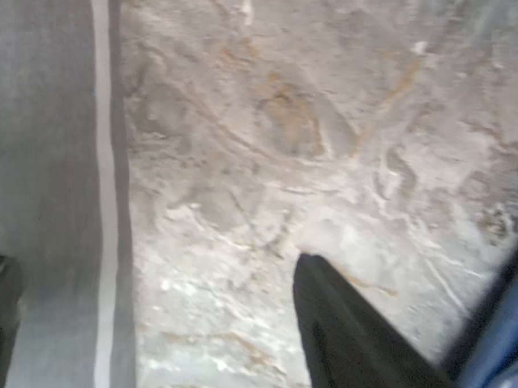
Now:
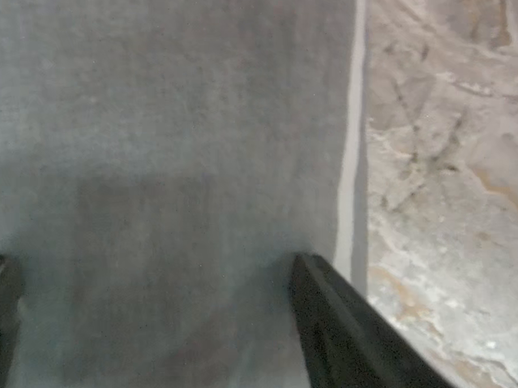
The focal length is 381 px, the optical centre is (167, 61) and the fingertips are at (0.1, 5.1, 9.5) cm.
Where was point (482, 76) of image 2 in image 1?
[303, 179]
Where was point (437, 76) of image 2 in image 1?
[267, 185]
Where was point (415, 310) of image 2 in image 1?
[262, 359]
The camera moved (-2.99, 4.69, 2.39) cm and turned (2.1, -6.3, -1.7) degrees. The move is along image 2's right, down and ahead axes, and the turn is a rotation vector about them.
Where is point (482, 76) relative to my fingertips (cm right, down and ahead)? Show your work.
In image 1: (303, 179)
Lens distortion: small
Without the rotation = (303, 179) rotated by (-2.1, 6.3, 1.7) degrees = (350, 205)
Disparity in x = 350 - 482 = -132 px
Pixels from centre = 350 - 167 = 183 px
Depth = (focal length · move right - pixels from centre · move ahead) / disparity = (381 · (-2.99) - 183 · 2.39) / (-132) = (-1139.19 - 437.37) / (-132) = -1576.56 / (-132) = 11.9 cm
Right of the camera = (x - centre x) · depth / focal length = (482 - 167) · 11.9 / 381 = 9.8 cm
Down from the camera = (y - centre y) · depth / focal length = (76 - 61) · 11.9 / 381 = 0.5 cm
Offset = (right, down, depth) - fingertips = (9.8, 0.5, 11.9) - (0.1, 5.1, 9.5) = (9.7, -4.6, 2.4) cm
Between the fingers? no
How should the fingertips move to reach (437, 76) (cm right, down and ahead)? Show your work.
In image 1: (267, 185)
Lens distortion: small
Without the rotation = (267, 185) rotated by (-2.1, 6.3, 1.7) degrees = (311, 209)
Disparity in y = 209 - 76 = 133 px
Pixels from centre = 209 - 61 = 148 px
Depth = (focal length · move down - pixels from centre · move ahead) / disparity = (381 · 4.69 - 148 · 2.39) / 133 = (1786.89 - 353.72) / 133 = 1433.17 / 133 = 10.8 cm
Right of the camera = (x - centre x) · depth / focal length = (437 - 167) · 10.8 / 381 = 7.7 cm
Down from the camera = (y - centre y) · depth / focal length = (76 - 61) · 10.8 / 381 = 0.4 cm
Offset = (right, down, depth) - fingertips = (7.7, 0.4, 10.8) - (0.1, 5.1, 9.5) = (7.6, -4.7, 1.3) cm
Between the fingers? no
